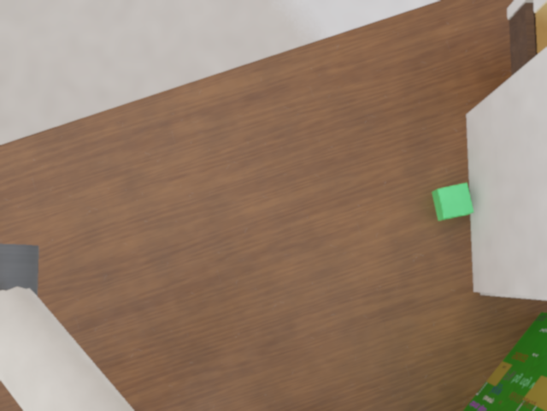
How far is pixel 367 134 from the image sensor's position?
96.5 cm

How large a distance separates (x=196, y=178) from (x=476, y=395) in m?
0.401

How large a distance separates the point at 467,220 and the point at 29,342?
56.8 cm

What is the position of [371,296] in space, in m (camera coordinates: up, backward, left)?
(-0.104, -0.948, -0.111)

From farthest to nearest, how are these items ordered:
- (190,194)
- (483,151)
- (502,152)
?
(190,194) → (483,151) → (502,152)

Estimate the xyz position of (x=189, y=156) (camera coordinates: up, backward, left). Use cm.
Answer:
(5.7, -96.2, 9.7)

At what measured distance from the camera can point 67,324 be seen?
945mm

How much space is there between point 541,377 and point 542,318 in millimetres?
137

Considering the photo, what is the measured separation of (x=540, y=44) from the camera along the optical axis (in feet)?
2.539

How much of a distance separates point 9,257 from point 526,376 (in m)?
0.529

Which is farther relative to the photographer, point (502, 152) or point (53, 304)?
point (53, 304)

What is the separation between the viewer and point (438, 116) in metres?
0.966

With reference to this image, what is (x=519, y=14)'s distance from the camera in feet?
2.748

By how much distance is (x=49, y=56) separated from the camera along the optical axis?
1936mm

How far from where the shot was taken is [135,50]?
1.938 meters

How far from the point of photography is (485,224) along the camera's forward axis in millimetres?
889

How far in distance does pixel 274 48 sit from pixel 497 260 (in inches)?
46.88

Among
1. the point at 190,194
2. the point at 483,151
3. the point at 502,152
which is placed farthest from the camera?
the point at 190,194

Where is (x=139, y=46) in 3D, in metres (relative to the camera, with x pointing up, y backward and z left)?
(0.369, -1.939, 0.311)

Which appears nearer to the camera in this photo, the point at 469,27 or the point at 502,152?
the point at 502,152

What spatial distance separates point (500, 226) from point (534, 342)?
0.148m

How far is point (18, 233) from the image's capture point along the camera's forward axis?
3.130ft
